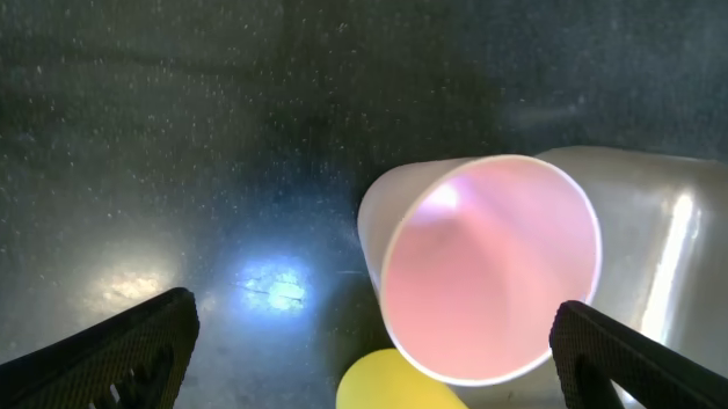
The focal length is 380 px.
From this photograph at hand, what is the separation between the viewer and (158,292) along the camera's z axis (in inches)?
6.94

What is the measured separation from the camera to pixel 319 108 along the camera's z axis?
18.0cm

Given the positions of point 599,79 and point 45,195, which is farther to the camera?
point 599,79

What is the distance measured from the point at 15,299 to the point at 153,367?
0.136m

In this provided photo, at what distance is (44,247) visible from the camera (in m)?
0.160

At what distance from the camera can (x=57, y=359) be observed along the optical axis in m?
0.060

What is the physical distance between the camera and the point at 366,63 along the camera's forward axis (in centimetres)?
18.2

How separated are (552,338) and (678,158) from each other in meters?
0.220

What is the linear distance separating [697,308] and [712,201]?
0.077 m

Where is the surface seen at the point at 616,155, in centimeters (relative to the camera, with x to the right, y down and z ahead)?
(15.4, -3.0, 23.1)

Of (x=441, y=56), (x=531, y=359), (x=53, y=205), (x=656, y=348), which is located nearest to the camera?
(x=656, y=348)

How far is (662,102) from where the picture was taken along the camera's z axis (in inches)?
9.21

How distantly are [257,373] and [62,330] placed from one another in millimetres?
93

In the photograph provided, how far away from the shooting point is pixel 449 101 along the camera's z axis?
0.646 ft

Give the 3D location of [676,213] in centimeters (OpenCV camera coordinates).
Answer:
(20.6, 0.6, 24.9)

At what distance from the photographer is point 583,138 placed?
0.732ft

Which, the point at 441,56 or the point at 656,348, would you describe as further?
the point at 441,56

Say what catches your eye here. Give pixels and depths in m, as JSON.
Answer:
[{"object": "pink cup", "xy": [490, 284], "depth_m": 0.169}]
